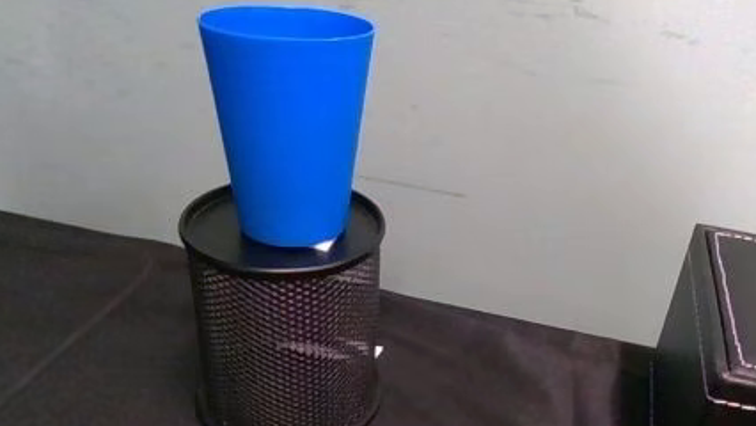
The width across the blue cup works out to two inches.
The longest side of the blue cup is approximately four inches.
